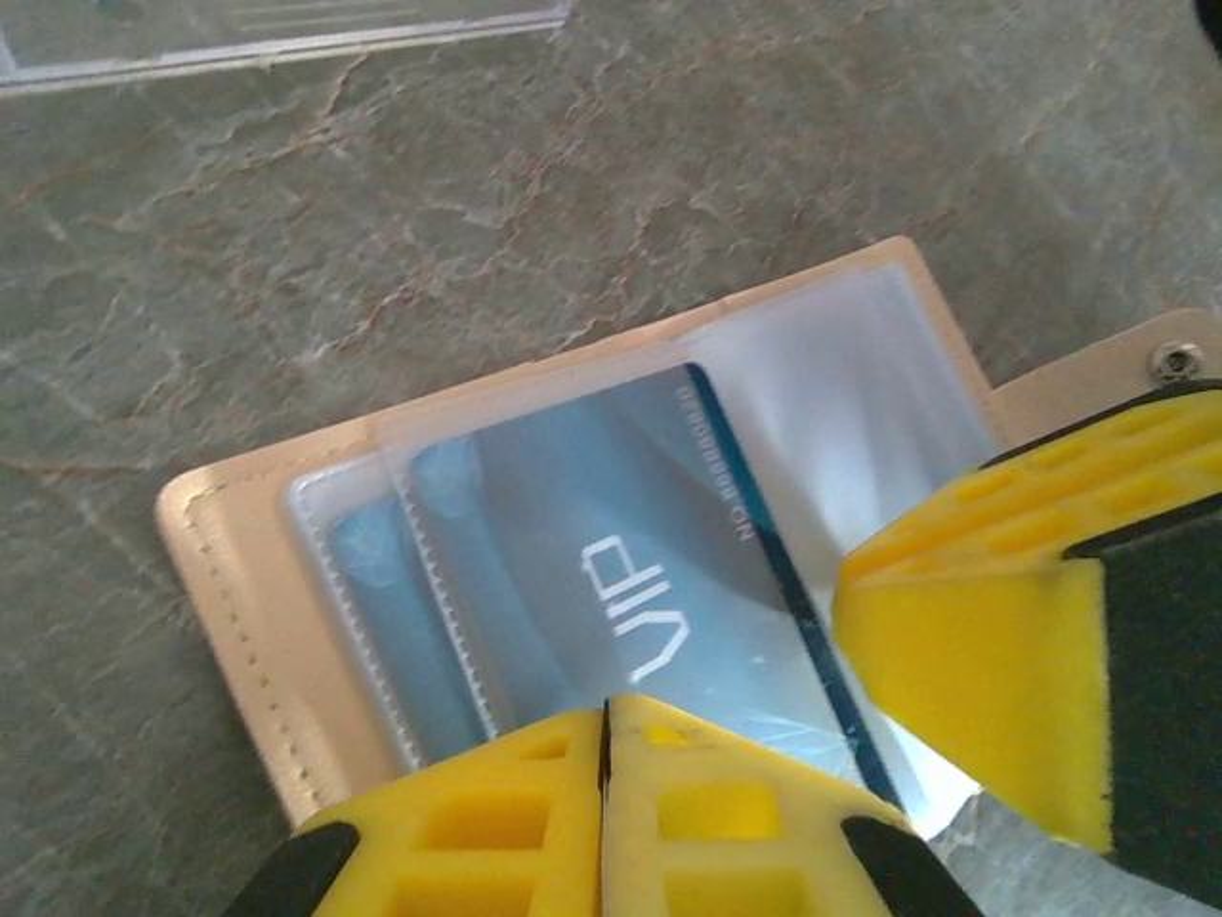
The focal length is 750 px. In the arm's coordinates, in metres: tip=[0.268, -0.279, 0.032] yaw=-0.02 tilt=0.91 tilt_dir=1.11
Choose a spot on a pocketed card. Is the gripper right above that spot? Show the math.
Pocketed card: at (604, 554)
Going straight down, the gripper lands at: (548, 737)
Offset right in the picture ≈ 0.006 m
Offset up in the picture ≈ 0.027 m
Picture right, in the arm's axes = (cos(yaw), sin(yaw)) = (cos(-0.02), sin(-0.02)) = (1.000, -0.020)
Picture up, in the arm's axes = (-sin(yaw), cos(yaw)) = (0.020, 1.000)
Move = offset right × picture right + offset up × picture up = 0.006 × (1.000, -0.020) + 0.027 × (0.020, 1.000) = (0.007, 0.027) m
New position = tip + move = (0.268, -0.279) + (0.007, 0.027) = (0.275, -0.252) m
Length of the move = √(0.007² + 0.027²) = 0.028 m
Lined up (within 0.02 m)? 0.028 ≥ 0.02, so no
